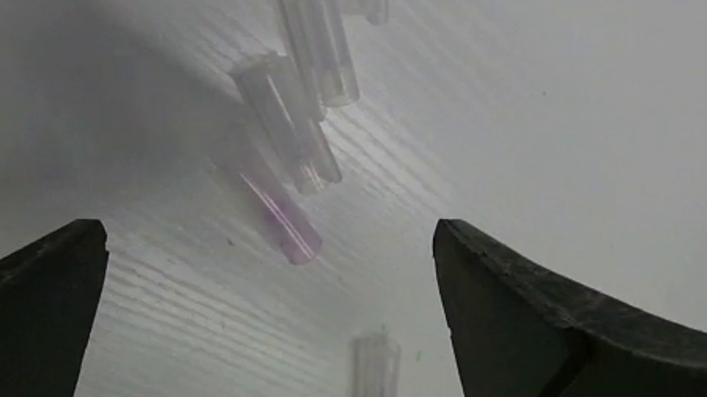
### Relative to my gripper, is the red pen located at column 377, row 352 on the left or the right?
I'd say right.

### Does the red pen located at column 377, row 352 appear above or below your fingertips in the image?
The red pen located at column 377, row 352 appears below the fingertips in the image.

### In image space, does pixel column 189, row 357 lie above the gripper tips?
No.

